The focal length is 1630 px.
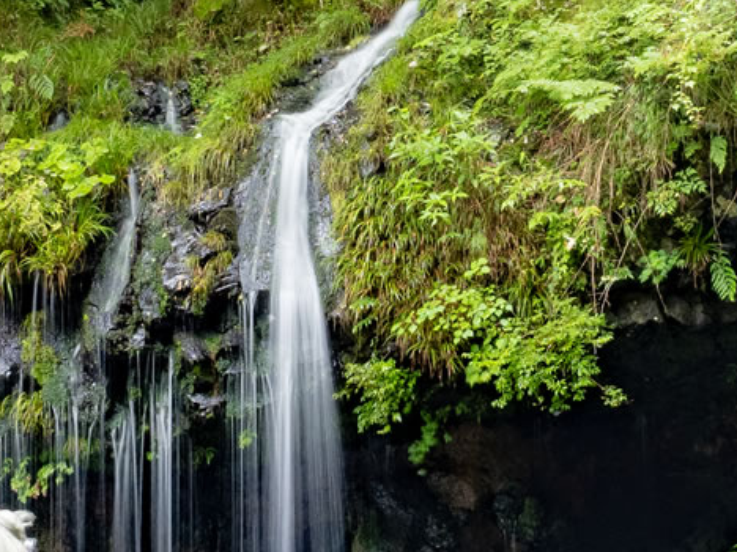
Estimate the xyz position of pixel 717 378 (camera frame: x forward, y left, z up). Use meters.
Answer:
(12.12, -2.63, -0.77)

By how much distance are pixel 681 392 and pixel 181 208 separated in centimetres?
410

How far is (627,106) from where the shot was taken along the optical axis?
11459mm

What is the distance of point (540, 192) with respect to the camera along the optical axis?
11.7m

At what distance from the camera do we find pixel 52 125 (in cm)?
1468

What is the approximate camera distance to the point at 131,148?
13.4 metres

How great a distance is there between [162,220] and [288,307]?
133 centimetres

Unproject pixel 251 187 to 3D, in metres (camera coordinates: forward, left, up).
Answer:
(12.89, 0.88, 0.70)

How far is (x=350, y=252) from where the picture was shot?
1221cm

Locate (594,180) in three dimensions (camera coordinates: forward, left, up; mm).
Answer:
(11582, -1631, 690)

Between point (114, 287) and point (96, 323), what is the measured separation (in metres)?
0.30

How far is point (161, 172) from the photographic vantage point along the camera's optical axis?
43.0 feet

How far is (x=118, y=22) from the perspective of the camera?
1680 centimetres

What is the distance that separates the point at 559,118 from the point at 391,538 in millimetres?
3539

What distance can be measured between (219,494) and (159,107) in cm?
405

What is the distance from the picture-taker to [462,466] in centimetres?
1274

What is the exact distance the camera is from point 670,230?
11.3 meters
